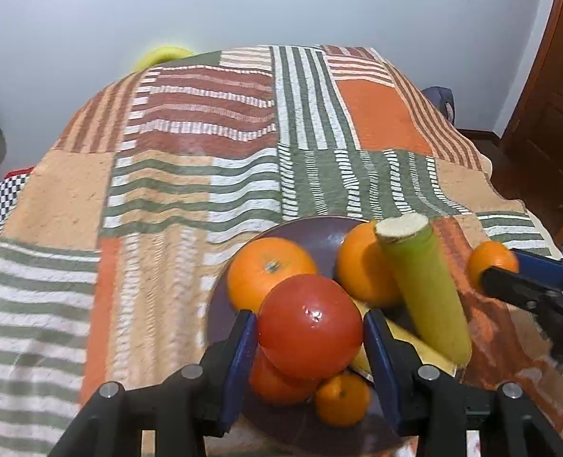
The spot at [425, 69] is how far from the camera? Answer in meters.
1.217 m
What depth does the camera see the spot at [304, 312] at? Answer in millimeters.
106 mm
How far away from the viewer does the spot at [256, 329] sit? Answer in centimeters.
11.3 cm
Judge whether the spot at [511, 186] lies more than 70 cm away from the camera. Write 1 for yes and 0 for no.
1
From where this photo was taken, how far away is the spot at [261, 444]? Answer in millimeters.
144 mm
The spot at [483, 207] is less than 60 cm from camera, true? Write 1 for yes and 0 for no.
1
